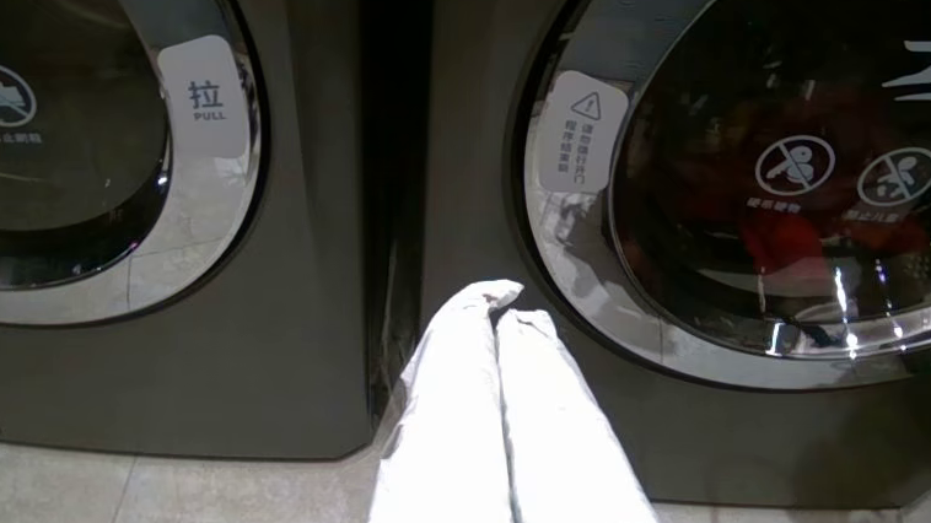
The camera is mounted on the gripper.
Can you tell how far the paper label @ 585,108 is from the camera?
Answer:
The depth is 55.9 centimetres.
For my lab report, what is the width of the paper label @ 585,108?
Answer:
About 5.7 centimetres, judging by the image.
